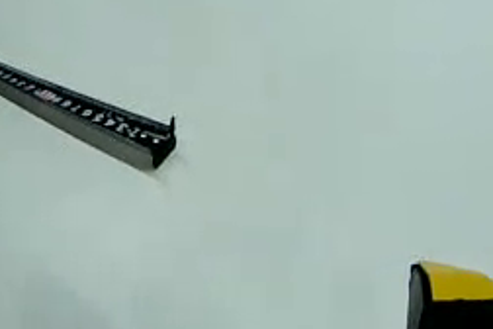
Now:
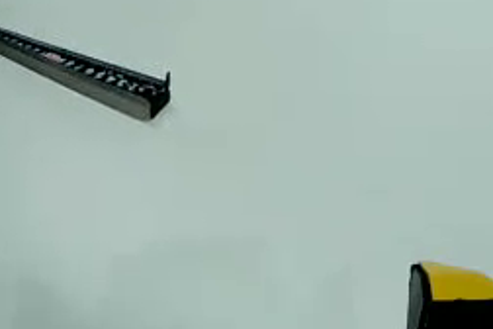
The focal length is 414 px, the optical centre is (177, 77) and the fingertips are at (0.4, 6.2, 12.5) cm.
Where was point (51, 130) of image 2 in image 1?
[46, 180]
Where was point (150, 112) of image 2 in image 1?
[154, 161]
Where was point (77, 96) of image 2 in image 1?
[75, 142]
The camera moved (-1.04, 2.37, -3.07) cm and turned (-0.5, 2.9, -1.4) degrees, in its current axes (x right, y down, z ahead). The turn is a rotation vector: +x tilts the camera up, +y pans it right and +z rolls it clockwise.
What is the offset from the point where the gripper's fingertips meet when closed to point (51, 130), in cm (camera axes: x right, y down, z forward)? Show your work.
Same point in image 1: (46, 180)
Lens distortion: too large to triangulate
Depth by eye ≈ 26.8 cm
Right of the camera ≈ -8.5 cm
Down from the camera ≈ 3.5 cm
From the fingertips = (right, down, depth) − fingertips = (-8.5, 3.5, 26.8) − (0.4, 6.2, 12.5) = (-8.9, -2.7, 14.3) cm
Would closing now pinch that exact spot? no
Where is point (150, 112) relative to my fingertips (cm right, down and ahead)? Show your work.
Same point in image 1: (154, 161)
Lens distortion: small
Without the rotation = (154, 161) rotated by (0.5, -2.9, 1.4) degrees = (131, 157)
Shift in y = 157 − 112 = 45 px
Pixels from centre = 157 − 77 = 80 px
Depth = (focal length × move down − pixels from centre × move ahead) ÷ shift = (414 × 2.37 − 80 × (-3.07)) ÷ 45 = (981.18 − (-245.6)) ÷ 45 = 1226.78 ÷ 45 = 27.3 cm
Right of the camera = (x − centre x) × depth ÷ focal length = (150 − 177) × 27.3 ÷ 414 = -1.8 cm
Down from the camera = (y − centre y) × depth ÷ focal length = (112 − 77) × 27.3 ÷ 414 = 2.3 cm
From the fingertips = (right, down, depth) − fingertips = (-1.8, 2.3, 27.3) − (0.4, 6.2, 12.5) = (-2.2, -3.9, 14.8) cm
Would closing now pinch that exact spot? no
